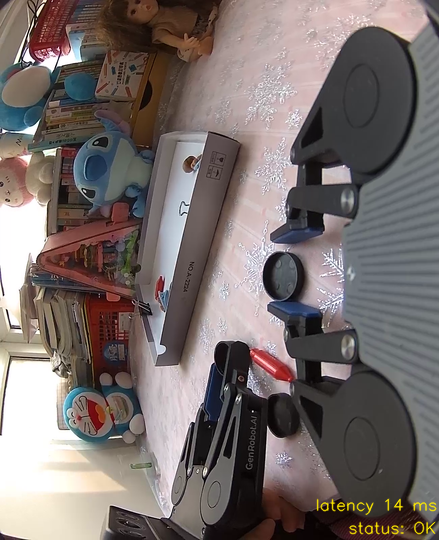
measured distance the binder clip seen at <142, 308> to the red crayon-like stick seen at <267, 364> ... 31.0 cm
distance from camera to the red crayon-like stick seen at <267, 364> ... 16.4 cm
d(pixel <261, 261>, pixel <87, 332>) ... 57.4 cm
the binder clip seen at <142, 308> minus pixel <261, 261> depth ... 23.6 cm
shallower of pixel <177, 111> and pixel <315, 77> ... pixel <315, 77>
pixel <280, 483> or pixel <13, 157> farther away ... pixel <13, 157>
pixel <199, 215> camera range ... 24.2 cm
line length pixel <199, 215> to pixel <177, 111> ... 31.3 cm
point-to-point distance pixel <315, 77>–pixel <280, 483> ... 31.2 cm
